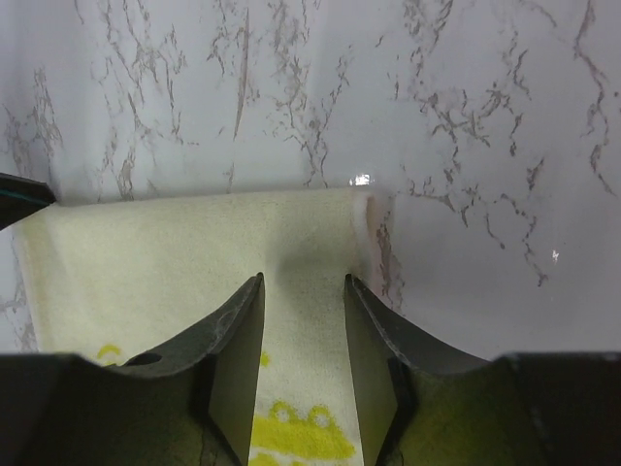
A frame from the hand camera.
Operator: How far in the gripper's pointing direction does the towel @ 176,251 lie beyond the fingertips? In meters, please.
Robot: Roughly 0.036 meters.
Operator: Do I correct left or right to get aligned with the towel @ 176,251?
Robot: Left, I think.
